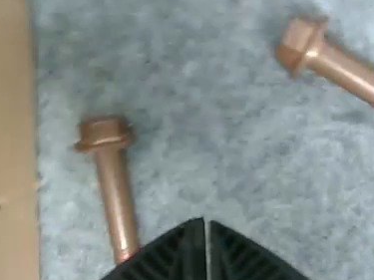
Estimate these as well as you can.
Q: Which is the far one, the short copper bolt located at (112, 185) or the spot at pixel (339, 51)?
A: short copper bolt located at (112, 185)
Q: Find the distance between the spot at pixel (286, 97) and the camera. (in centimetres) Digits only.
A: 13.7
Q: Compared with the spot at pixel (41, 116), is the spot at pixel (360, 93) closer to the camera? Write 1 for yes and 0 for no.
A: 1
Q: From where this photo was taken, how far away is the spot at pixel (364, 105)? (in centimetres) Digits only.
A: 13.2
